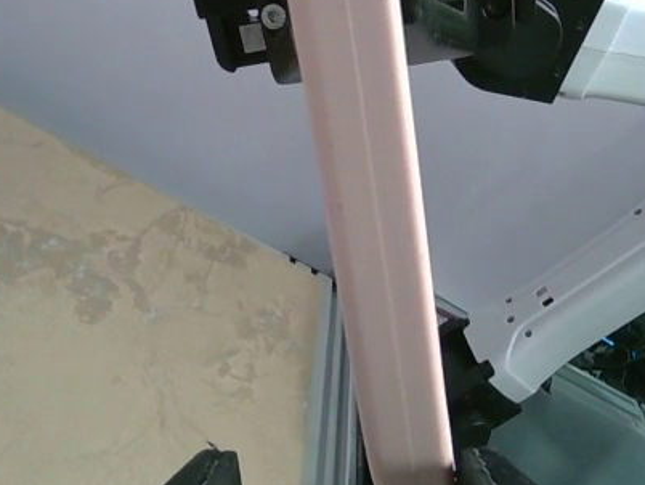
Next, the distance between pixel x=456, y=374 and pixel x=42, y=474. In cm, please. Format: JSON
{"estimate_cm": 28.5}
What's the distance between pixel x=592, y=328 and pixel x=210, y=371, in cm? Format: JSON
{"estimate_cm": 30.1}
Of pixel x=493, y=444 and pixel x=467, y=357, which one is farther from the camera? Format: JSON
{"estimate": "pixel x=493, y=444"}
